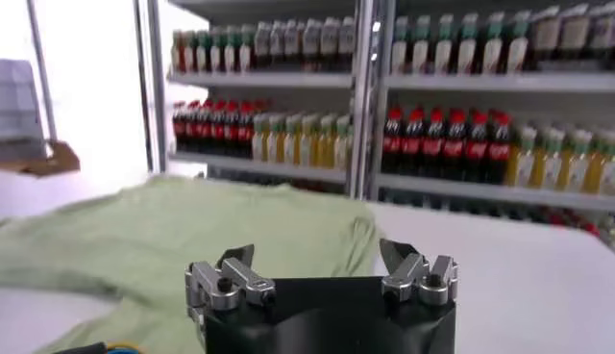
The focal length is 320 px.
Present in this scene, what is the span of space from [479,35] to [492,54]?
2.15 inches

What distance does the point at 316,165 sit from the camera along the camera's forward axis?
82.3 centimetres

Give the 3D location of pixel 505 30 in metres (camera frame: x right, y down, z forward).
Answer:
(0.425, -0.327, 0.688)

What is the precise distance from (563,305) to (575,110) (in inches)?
28.83

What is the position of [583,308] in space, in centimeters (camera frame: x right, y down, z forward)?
(25.3, 11.8, 29.3)

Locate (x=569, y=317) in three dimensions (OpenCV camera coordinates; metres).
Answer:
(0.230, 0.122, 0.281)

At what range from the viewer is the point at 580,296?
0.305 meters

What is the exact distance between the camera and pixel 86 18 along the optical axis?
212.2 cm

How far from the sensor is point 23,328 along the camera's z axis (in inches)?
10.39

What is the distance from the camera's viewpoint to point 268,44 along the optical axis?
86.2cm

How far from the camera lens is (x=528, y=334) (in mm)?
263

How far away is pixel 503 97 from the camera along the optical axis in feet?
2.737

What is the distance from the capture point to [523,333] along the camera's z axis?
0.864 feet

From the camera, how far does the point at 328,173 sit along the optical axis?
802mm
